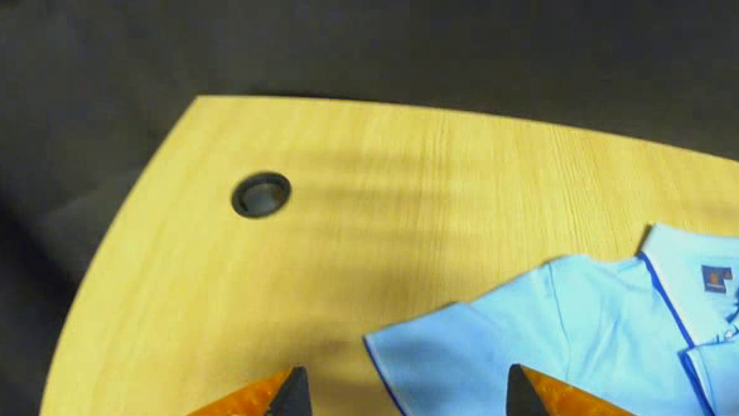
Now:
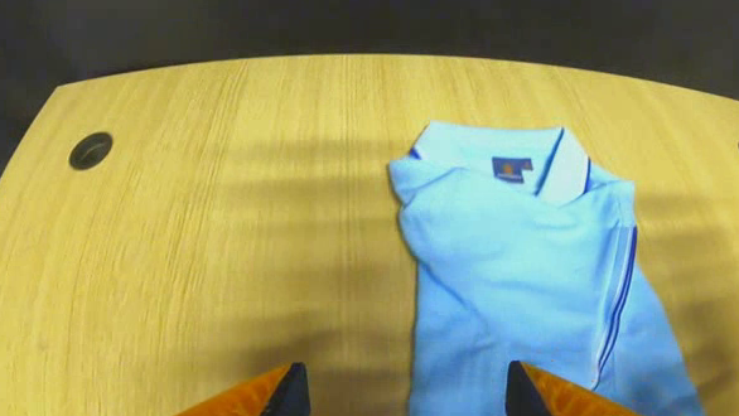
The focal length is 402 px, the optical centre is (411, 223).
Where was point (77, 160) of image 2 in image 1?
[241, 203]
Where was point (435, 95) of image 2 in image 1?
[644, 183]
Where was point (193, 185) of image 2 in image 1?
[410, 267]
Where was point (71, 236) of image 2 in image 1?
[232, 304]
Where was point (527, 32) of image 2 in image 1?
[729, 129]
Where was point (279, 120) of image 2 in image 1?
[502, 197]
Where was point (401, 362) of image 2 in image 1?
out of view
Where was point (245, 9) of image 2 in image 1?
[474, 59]
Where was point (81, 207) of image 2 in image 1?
[245, 268]
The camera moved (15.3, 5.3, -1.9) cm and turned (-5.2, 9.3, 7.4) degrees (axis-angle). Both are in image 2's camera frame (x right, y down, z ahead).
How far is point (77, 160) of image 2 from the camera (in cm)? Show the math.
Same point in image 1: (241, 203)
Lens distortion: too large to triangulate
Depth ~ 33.7 cm
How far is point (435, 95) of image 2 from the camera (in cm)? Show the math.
Same point in image 1: (644, 183)
Lens distortion: too large to triangulate
Depth ~ 42.3 cm
